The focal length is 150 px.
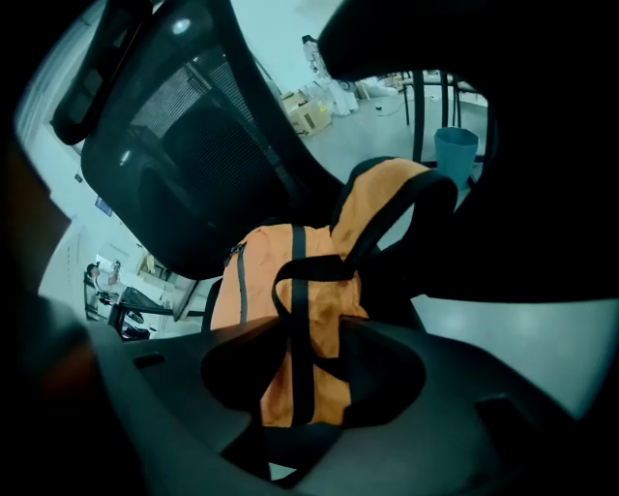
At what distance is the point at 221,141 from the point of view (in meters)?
0.17

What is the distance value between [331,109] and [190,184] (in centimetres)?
287.4

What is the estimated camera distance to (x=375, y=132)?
1.22m

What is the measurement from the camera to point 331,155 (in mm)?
1331

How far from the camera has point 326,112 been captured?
6.129 ft

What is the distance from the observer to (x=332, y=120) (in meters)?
1.98

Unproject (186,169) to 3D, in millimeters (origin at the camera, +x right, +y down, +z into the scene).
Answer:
(-207, -124, 182)

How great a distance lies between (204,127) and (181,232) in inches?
8.54

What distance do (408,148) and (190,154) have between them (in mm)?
1348

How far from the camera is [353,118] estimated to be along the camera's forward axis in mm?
1661

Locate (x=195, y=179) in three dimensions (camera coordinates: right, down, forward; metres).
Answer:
(-0.195, -0.109, 0.199)

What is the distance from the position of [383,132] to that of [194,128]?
1647mm

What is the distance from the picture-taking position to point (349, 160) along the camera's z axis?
114.3cm

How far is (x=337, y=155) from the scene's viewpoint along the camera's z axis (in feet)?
4.21

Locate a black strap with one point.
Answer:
[298,320]
